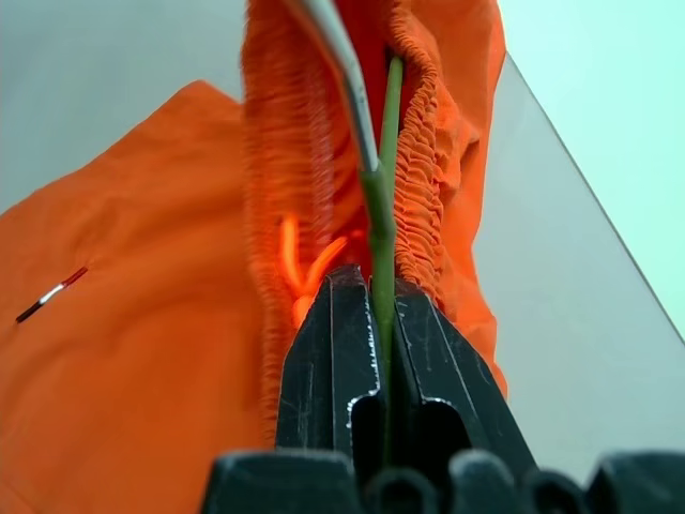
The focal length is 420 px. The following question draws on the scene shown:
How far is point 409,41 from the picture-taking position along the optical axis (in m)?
0.114

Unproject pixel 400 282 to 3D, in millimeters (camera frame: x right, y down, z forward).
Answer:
(12, 5, 81)

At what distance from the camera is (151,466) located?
17.8 centimetres

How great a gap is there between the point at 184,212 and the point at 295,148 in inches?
4.25

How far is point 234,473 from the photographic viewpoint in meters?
0.047

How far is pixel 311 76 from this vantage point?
0.117 m

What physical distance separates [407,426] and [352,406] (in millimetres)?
11

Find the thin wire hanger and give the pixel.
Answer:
[375, 193]

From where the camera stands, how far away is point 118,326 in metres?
0.188

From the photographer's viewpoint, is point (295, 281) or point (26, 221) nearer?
point (295, 281)

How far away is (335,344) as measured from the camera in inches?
2.54

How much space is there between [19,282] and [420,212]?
0.675ft

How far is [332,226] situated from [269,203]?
20 millimetres

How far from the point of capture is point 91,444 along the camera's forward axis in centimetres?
17.4

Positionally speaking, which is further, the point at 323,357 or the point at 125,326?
the point at 125,326

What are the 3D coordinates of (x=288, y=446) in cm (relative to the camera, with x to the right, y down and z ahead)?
(-0.6, 2.5, 5.5)

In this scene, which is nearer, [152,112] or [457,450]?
[457,450]

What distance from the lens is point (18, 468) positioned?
0.181 metres
